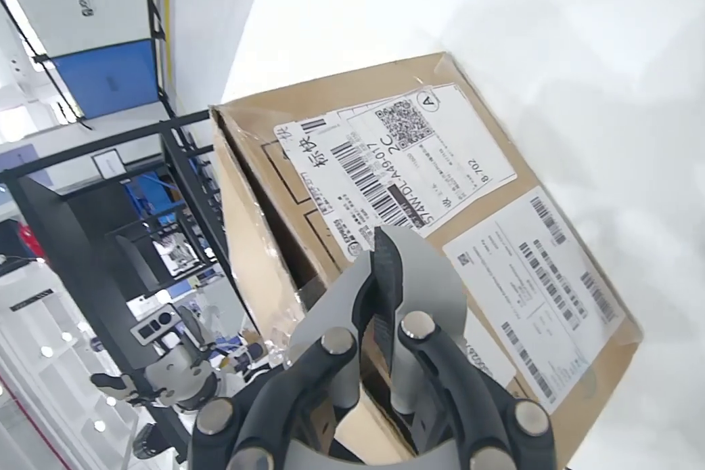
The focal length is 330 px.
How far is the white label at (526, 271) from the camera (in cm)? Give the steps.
True size ≈ 9.7 cm
Opposite edges: (491, 216), (588, 367)
Size in pixels = √((588 - 491)² + (367 - 216)²) = 179 px
Depth = focal length · true size / size in pixels = 330 · 9.7 / 179 = 17.9 cm
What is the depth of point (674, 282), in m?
0.18
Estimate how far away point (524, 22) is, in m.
0.18
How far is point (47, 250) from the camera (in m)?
0.66
